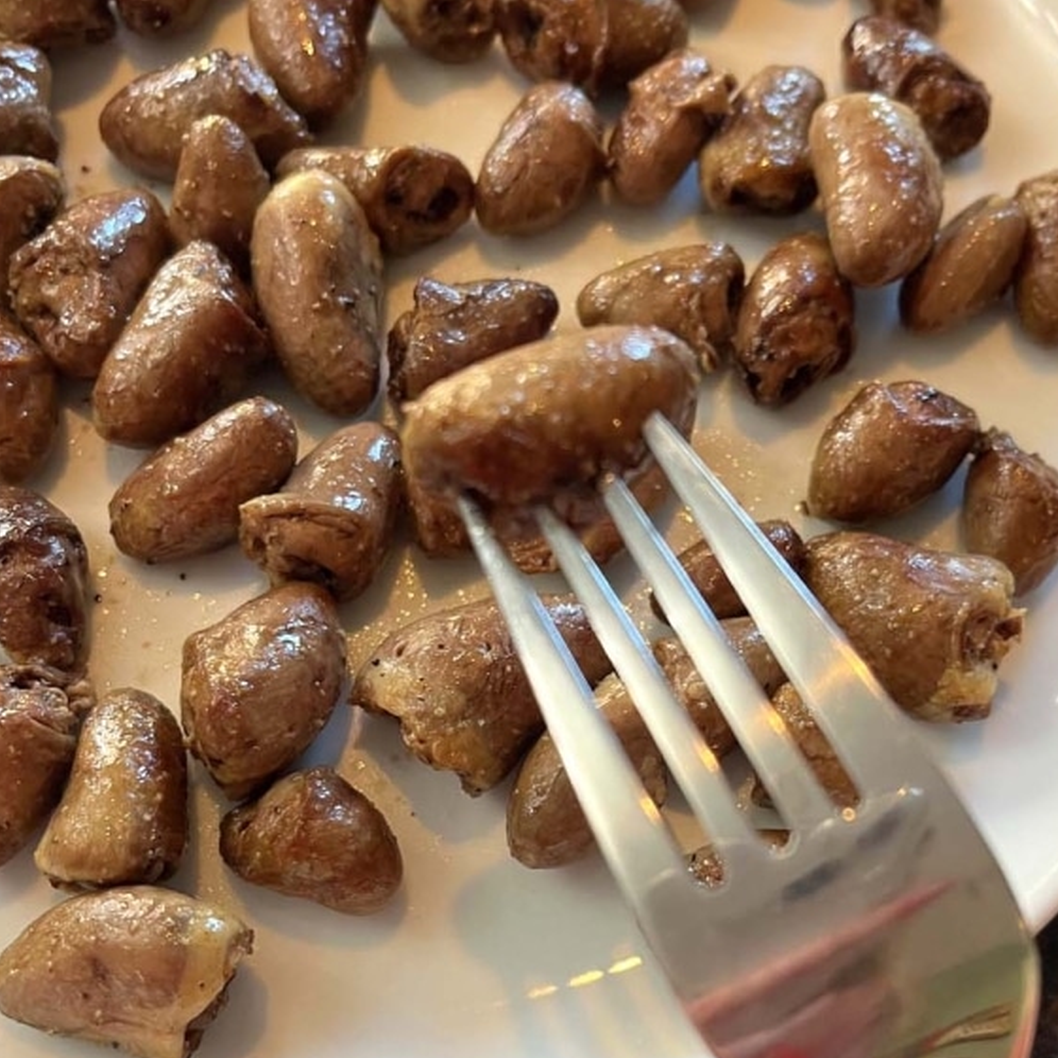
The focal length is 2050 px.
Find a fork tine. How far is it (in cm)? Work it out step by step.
Pixel: (575, 722)
Edges: (461, 497), (652, 879)
Size in the image = √((652 − 461)² + (879 − 497)²) = 427 px
True size ≈ 3.5 cm
Distance = focal length × true size / size in the image = 2050 × 3.5 / 427 = 16.8 cm
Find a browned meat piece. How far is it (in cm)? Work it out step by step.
Pixel: (548, 424)
Edges: (407, 475), (696, 369)
Size in the image = √((696 − 407)² + (475 − 369)²) = 308 px
True size ≈ 2.6 cm
Distance = focal length × true size / size in the image = 2050 × 2.6 / 308 = 17.3 cm
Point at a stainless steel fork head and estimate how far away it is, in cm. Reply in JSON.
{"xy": [820, 915], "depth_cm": 16.4}
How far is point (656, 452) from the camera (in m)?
0.178
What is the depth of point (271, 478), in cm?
22.1
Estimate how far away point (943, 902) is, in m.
0.164
